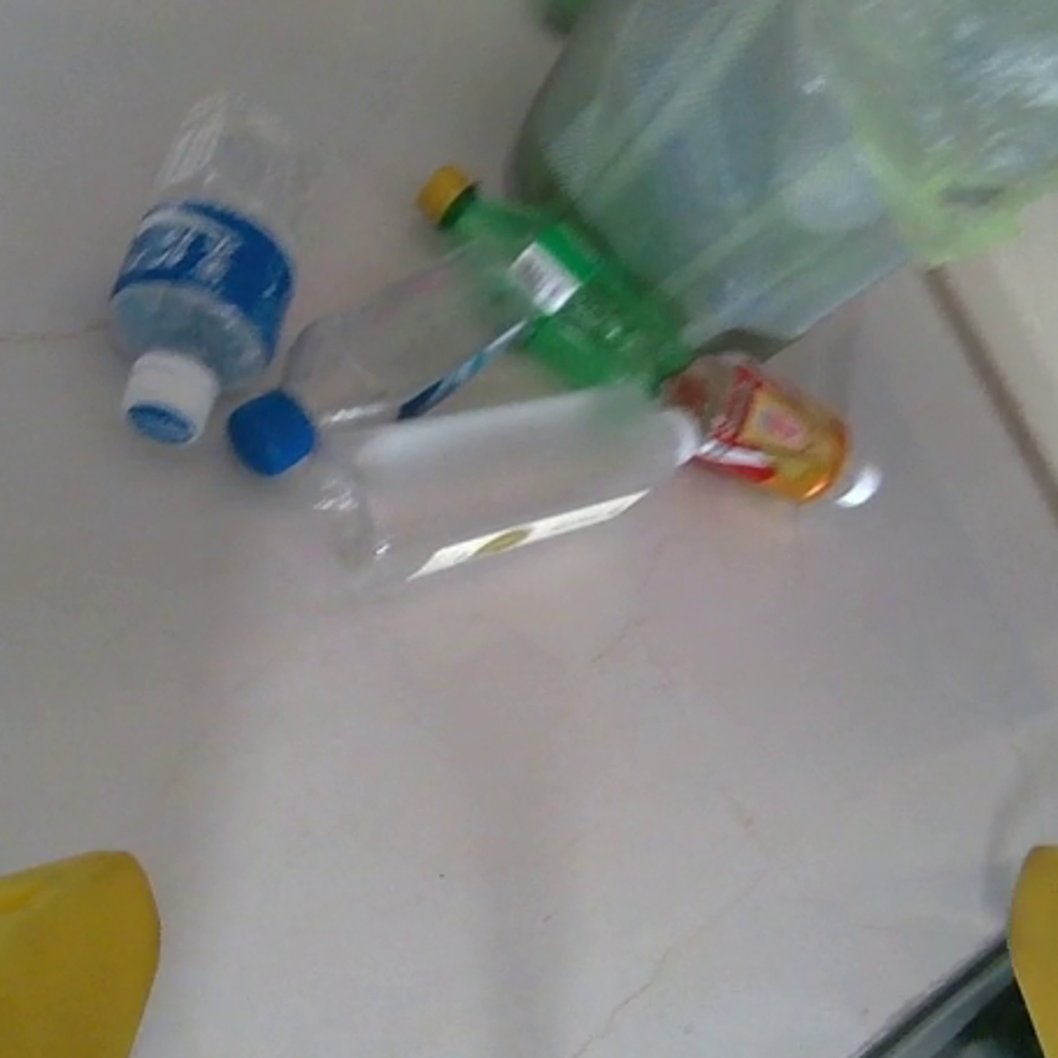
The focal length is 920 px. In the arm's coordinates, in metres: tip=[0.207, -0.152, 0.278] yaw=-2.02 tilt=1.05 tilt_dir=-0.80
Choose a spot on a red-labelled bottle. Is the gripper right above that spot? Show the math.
Red-labelled bottle: at (763, 438)
Where the gripper would land: (162, 1005)
Error right in the picture ≈ 0.240 m
Error up in the picture ≈ 0.276 m
Picture right, in the arm's axes = (cos(yaw), sin(yaw)) = (cos(-2.02), sin(-2.02)) = (-0.434, -0.901)
Picture up, in the arm's axes = (-sin(yaw), cos(yaw)) = (0.901, -0.434)
Move = error right × picture right + error up × picture up = 0.240 × (-0.434, -0.901) + 0.276 × (0.901, -0.434) = (0.145, -0.336) m
New position = tip + move = (0.207, -0.152) + (0.145, -0.336) = (0.352, -0.488) m
Distance to move = √(0.145² + (-0.336)²) = 0.366 m
Lined up (within 0.02 m)? 0.366 ≥ 0.02, so no
